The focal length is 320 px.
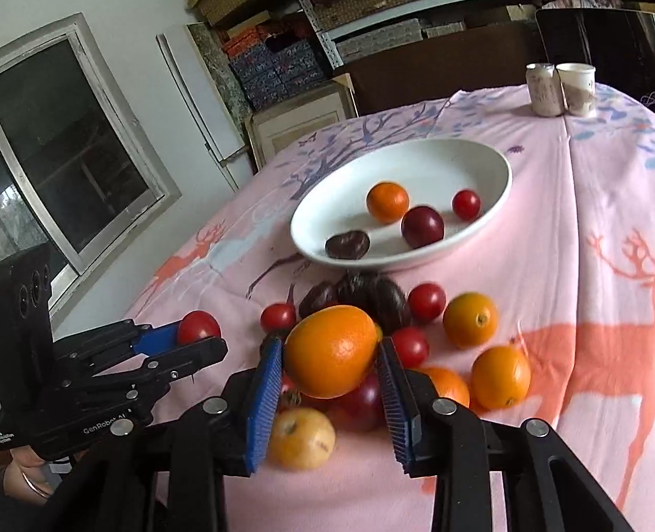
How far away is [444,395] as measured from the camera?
14.3 centimetres

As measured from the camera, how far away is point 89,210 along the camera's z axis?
3.730ft

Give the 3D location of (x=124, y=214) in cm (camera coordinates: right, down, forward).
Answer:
(-95.7, -24.3, 127.0)

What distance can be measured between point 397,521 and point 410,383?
3.95 inches

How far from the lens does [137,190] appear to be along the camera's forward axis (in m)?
1.327

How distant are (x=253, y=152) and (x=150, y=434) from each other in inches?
73.75

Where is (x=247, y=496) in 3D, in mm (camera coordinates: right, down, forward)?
(-52, 148, 161)

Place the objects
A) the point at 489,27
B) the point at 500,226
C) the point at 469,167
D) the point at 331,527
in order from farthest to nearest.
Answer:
the point at 489,27 → the point at 469,167 → the point at 500,226 → the point at 331,527

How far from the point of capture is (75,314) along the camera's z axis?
0.967 m

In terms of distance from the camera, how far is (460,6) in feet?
3.055

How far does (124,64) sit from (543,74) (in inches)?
64.75

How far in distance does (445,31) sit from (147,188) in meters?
1.548

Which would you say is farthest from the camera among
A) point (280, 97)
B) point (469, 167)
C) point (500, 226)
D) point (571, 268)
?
point (280, 97)

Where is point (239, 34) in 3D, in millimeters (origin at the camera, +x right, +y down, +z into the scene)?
(-494, -1290, 1386)

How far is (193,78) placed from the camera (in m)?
1.362

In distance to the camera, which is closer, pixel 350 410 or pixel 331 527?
pixel 331 527

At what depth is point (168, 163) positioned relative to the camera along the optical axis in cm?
135.0

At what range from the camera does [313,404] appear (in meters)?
0.196

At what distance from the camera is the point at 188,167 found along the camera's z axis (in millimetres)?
1439

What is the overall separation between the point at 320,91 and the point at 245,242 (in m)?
1.174

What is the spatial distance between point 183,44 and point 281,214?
150.1 centimetres

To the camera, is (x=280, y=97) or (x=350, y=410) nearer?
(x=350, y=410)

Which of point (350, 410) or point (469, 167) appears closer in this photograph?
point (350, 410)
